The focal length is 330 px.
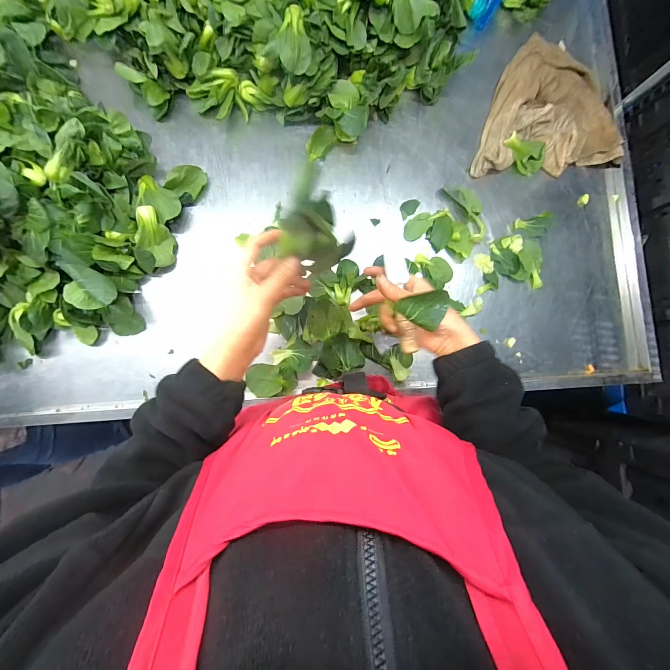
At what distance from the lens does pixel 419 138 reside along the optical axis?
0.626m

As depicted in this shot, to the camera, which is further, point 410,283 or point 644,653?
point 410,283

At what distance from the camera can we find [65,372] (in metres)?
0.547

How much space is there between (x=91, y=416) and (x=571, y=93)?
104.7 centimetres

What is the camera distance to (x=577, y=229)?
622 millimetres

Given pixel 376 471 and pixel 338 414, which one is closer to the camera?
pixel 376 471

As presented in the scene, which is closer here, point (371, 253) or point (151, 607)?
point (151, 607)

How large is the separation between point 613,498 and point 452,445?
12.7 cm

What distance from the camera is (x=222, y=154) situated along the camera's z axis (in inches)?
24.02

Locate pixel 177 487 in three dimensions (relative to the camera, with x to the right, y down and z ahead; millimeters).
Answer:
(-132, 127, 275)

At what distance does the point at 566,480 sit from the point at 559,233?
19.52 inches

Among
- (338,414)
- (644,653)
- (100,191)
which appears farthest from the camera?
(100,191)

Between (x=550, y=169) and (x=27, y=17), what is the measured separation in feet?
3.138

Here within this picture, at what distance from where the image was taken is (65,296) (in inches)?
19.36

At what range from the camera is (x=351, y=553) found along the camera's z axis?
0.573ft

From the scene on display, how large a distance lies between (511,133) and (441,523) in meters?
0.674

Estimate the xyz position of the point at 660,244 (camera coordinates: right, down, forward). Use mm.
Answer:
(591, -165, 597)

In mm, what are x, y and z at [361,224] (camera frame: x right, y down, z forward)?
(50, -205, 611)

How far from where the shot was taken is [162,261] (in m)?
0.565

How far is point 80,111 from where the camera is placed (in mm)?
533

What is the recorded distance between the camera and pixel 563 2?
2.221 feet

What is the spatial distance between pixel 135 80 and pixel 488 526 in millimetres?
799

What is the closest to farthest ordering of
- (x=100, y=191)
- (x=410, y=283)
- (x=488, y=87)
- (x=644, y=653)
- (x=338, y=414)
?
(x=644, y=653) < (x=338, y=414) < (x=410, y=283) < (x=100, y=191) < (x=488, y=87)
